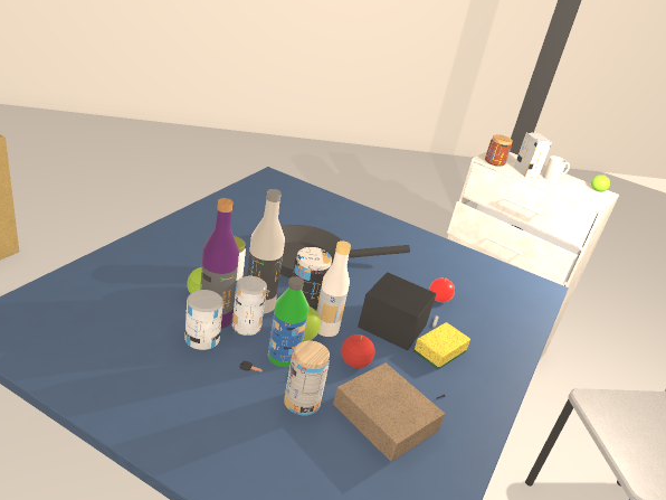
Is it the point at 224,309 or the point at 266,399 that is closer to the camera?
the point at 266,399

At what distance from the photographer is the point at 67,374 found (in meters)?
1.15

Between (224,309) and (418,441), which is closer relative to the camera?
(418,441)

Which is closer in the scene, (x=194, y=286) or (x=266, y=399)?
(x=266, y=399)

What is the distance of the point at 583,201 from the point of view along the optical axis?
2.35 meters

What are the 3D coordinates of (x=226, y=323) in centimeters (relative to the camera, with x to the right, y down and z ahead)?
(-23.9, 16.5, 134.3)

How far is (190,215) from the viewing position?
1.74m

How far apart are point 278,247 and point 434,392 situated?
0.46 meters

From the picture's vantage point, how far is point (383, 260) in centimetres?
171.3

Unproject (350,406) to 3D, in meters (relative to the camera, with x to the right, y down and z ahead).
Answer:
(0.033, 0.303, 1.160)

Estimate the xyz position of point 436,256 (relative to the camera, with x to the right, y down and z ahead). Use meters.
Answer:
(0.305, 0.020, 1.781)

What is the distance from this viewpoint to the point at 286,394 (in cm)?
116.0

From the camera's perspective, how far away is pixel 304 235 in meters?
1.71

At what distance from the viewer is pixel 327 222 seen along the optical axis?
1.85m

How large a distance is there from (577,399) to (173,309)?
1346 millimetres

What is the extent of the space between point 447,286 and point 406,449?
53.0cm

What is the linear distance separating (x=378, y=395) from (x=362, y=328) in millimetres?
268

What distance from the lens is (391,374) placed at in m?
1.24

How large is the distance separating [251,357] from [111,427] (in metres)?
0.32

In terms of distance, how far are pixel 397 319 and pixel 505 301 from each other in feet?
1.39

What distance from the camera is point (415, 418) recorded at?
44.87 inches
